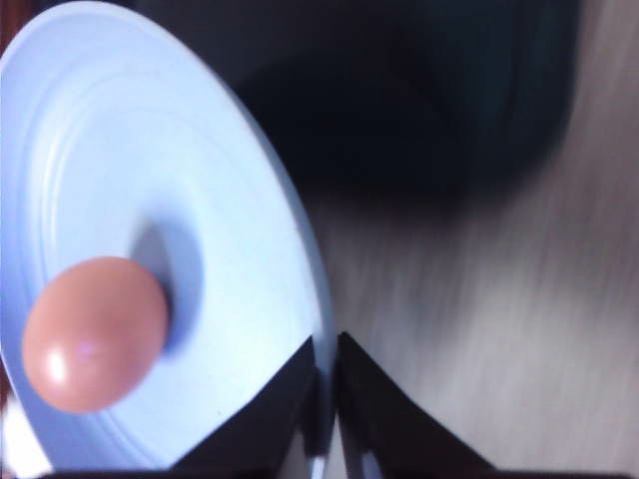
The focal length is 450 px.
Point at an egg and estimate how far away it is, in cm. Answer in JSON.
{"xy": [96, 329], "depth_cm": 15.3}
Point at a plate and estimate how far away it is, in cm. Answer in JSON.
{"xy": [136, 159], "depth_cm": 16.7}
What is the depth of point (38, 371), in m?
0.152
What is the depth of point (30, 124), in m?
0.180
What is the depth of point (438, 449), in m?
0.070
